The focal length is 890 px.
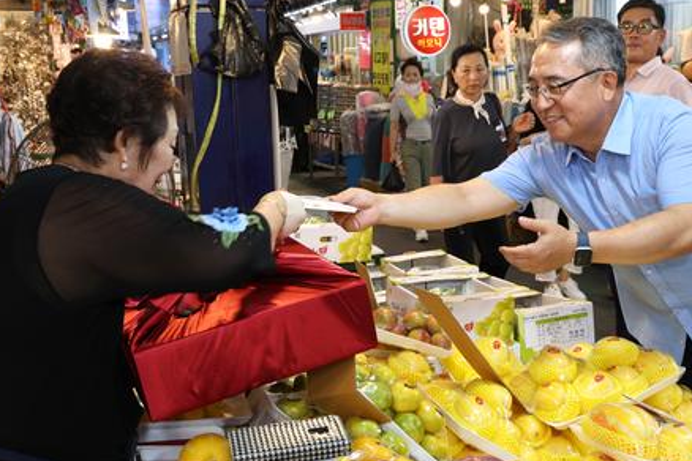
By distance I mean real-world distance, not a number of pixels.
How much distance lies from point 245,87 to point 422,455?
2.93 metres

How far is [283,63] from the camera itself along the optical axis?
454 cm

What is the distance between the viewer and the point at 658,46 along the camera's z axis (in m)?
4.71

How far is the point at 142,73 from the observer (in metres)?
1.89

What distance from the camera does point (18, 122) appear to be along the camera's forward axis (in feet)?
26.5

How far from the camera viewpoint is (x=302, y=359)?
74.0 inches

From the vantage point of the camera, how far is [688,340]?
274cm

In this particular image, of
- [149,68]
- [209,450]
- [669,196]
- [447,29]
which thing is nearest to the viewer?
[209,450]

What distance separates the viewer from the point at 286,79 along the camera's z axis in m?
4.55

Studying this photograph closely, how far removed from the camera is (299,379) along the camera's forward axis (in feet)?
7.57

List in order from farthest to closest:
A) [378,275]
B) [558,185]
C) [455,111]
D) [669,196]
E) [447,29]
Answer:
[447,29]
[455,111]
[378,275]
[558,185]
[669,196]

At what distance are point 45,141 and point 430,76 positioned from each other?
9043 mm

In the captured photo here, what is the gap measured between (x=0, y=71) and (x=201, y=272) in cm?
886

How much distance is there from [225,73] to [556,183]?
2.09m

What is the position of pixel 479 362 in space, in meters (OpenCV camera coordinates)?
(0.35, 0.35, 2.32)

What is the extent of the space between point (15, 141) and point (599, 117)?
6.62 meters

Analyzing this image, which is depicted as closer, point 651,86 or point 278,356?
point 278,356

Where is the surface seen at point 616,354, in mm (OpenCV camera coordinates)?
(707, 323, 2265)

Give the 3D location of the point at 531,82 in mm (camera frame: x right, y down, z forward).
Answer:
(528, -419, 2508)

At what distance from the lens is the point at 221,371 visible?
1822 mm

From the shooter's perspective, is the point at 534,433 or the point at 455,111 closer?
the point at 534,433

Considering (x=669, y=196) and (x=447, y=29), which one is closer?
(x=669, y=196)

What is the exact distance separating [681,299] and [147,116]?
1.67 meters
